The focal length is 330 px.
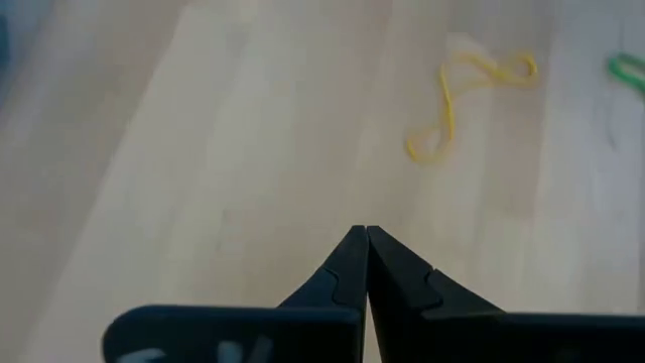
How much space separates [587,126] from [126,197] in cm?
34.1

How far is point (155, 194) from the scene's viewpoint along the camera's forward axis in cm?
19.3

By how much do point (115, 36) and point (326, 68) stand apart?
0.138 metres

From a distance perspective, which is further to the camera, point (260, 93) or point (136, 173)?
point (260, 93)

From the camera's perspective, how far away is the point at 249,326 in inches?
1.37

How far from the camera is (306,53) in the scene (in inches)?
9.08

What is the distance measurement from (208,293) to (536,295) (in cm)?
21.7

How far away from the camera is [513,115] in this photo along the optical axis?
25.1cm

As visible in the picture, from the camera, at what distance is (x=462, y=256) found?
219mm

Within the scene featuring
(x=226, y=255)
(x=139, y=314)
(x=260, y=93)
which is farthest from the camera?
(x=260, y=93)

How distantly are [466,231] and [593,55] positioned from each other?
0.205 meters

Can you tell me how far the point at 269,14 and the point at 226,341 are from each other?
242mm

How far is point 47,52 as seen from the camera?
19.8cm

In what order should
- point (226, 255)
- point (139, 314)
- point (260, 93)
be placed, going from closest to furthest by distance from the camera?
point (139, 314)
point (226, 255)
point (260, 93)

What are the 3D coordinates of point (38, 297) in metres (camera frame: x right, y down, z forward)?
(-0.152, 0.060, 0.171)

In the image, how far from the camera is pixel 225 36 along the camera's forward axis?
0.729ft

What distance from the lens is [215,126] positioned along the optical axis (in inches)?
8.19

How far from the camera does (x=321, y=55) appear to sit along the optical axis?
0.232 metres

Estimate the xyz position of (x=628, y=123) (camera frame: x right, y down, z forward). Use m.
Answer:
(0.254, -0.052, 0.271)

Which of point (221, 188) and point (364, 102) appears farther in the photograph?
point (364, 102)

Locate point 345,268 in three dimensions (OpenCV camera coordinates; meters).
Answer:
(0.004, 0.019, 0.074)

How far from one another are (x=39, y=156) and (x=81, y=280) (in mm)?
76

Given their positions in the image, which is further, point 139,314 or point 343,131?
point 343,131
